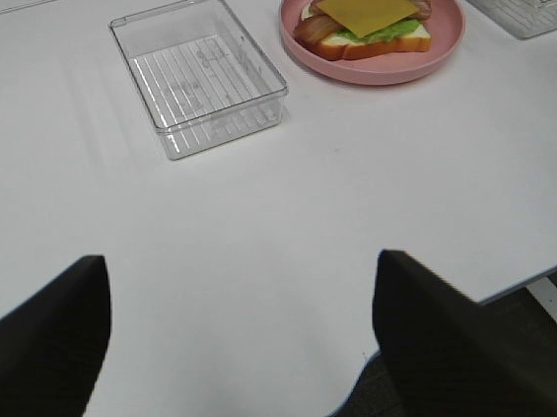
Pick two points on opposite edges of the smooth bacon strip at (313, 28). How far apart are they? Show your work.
Actual size: about 4.4 cm
Opposite edges: (297, 39), (330, 19)
Apparent size = sqrt((330 - 297)^2 + (39 - 19)^2) = 39 px
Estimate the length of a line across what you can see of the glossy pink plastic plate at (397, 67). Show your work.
Actual size: about 20.3 cm
Opposite edges: (280, 25), (464, 25)
Apparent size = 464 - 280 = 184 px
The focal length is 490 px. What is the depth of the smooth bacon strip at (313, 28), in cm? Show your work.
Depth = focal length * actual size / apparent size = 490 * 4.4 / 39 = 55.3 cm
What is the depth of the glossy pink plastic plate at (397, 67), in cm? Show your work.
Depth = focal length * actual size / apparent size = 490 * 20.3 / 184 = 54.1 cm
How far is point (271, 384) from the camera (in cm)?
33.6
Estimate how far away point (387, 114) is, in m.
0.50
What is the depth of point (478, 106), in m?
0.50
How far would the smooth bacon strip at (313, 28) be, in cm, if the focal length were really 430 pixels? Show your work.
Depth = focal length * actual size / apparent size = 430 * 4.4 / 39 = 48.5 cm
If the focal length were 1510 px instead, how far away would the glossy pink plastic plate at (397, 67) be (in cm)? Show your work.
Depth = focal length * actual size / apparent size = 1510 * 20.3 / 184 = 166.6 cm
